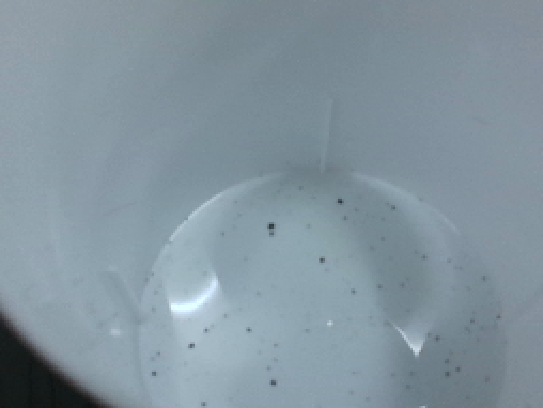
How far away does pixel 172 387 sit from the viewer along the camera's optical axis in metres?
0.108

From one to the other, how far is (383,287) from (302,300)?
0.015 m

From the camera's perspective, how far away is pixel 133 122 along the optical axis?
0.095 m

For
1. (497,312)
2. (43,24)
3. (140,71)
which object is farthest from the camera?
(497,312)

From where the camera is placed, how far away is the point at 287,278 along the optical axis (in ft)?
0.389

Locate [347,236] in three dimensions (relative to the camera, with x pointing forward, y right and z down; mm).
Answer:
(123, 14, 6)

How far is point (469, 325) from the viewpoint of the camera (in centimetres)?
11.4

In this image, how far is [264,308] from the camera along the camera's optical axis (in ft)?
0.379

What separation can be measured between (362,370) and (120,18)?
0.221ft

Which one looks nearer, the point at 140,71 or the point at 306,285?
the point at 140,71

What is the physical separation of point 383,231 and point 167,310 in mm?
43

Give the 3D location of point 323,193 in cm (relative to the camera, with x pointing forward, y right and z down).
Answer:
(12.7, 1.0, -0.2)

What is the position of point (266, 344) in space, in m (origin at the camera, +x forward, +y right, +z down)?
(0.112, -0.001, 0.024)

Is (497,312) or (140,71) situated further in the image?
(497,312)

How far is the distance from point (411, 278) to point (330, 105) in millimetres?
35

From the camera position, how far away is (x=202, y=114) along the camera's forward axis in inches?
4.26

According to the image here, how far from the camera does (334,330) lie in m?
0.114

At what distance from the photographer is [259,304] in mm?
116

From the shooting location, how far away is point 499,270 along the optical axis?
11.7cm

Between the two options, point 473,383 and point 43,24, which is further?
point 473,383

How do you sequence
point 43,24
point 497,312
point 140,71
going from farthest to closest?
point 497,312 > point 140,71 > point 43,24

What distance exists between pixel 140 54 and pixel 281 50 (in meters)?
0.026
